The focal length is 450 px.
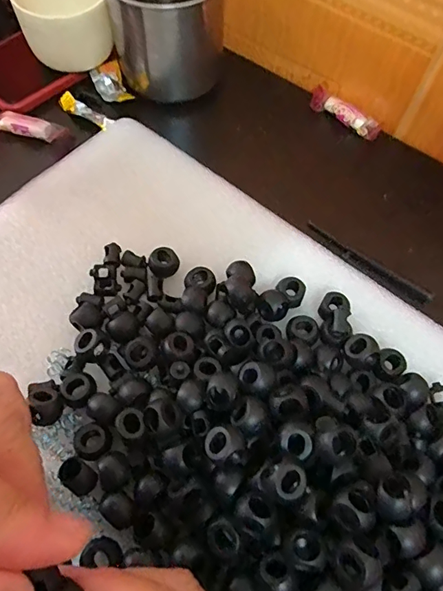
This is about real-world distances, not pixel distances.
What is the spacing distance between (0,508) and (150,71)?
1.000 feet

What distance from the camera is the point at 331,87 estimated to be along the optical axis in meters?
0.356

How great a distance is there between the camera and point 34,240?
0.278 metres

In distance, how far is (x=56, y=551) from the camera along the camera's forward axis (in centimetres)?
11.8

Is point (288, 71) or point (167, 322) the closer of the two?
point (167, 322)

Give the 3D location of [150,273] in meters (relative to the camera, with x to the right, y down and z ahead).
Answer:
(-0.041, -0.013, 0.263)

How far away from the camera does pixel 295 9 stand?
330mm

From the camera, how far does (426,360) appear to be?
25.3 cm

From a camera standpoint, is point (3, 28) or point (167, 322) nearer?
point (167, 322)

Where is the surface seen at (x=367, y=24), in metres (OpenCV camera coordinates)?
(0.098, -0.182, 0.304)

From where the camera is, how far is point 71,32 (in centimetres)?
31.2

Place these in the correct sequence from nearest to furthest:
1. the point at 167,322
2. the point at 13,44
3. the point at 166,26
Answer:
the point at 167,322, the point at 166,26, the point at 13,44

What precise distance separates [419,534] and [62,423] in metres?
0.165

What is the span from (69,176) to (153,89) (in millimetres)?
99

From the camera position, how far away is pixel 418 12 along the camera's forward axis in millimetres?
278

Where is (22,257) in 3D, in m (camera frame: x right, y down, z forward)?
(-0.120, -0.023, 0.272)

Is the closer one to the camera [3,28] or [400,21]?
[400,21]

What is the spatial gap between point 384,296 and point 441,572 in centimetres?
14.4

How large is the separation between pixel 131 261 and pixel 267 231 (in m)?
0.086

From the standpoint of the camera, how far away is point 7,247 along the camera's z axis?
27.5 centimetres

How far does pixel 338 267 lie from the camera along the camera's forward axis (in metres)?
0.277

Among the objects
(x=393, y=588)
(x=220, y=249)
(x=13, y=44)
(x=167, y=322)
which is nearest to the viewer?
(x=393, y=588)

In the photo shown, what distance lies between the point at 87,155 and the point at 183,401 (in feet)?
0.623
